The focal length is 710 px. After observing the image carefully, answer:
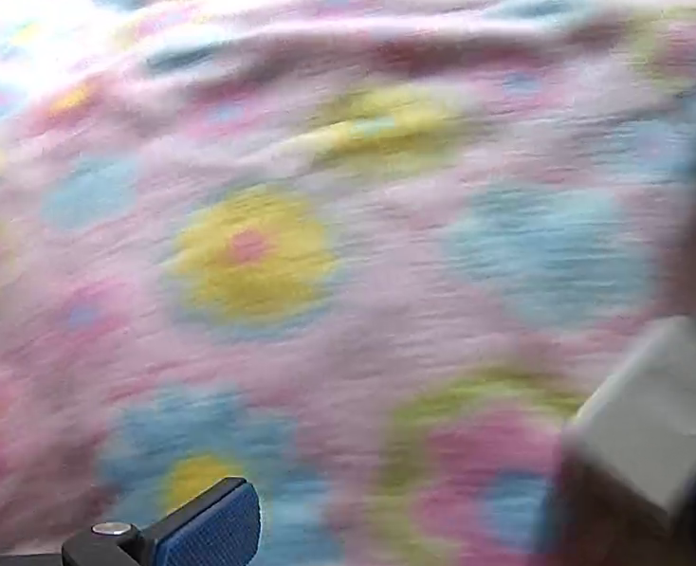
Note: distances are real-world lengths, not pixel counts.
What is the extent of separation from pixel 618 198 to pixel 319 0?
0.613 ft

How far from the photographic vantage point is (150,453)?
0.180 m

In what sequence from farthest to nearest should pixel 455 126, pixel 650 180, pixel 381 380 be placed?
1. pixel 455 126
2. pixel 650 180
3. pixel 381 380

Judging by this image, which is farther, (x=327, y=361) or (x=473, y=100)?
(x=473, y=100)

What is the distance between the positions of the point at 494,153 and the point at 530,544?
12.9 cm

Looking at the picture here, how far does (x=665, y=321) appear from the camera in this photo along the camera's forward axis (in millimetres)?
171

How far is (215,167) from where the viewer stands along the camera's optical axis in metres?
0.251

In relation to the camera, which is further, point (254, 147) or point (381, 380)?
point (254, 147)

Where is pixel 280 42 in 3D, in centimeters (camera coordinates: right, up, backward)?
(-3.1, 10.2, -29.1)

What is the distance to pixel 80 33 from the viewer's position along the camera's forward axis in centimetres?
39.9

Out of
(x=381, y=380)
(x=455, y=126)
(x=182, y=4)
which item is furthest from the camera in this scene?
(x=182, y=4)

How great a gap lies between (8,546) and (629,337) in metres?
0.185

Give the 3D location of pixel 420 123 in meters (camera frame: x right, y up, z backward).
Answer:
(0.024, 0.055, -0.240)

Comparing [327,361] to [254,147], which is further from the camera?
[254,147]

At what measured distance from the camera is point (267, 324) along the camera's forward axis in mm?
198

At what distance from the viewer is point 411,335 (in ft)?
0.611

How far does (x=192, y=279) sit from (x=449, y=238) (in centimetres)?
7.9

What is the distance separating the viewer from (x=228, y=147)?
0.258m

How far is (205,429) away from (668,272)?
133 mm

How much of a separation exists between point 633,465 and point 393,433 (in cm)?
5.9

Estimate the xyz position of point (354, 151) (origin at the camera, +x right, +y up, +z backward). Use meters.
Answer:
(0.001, 0.044, -0.237)

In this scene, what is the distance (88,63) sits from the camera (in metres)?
0.351

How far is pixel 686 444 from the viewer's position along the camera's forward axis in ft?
0.445
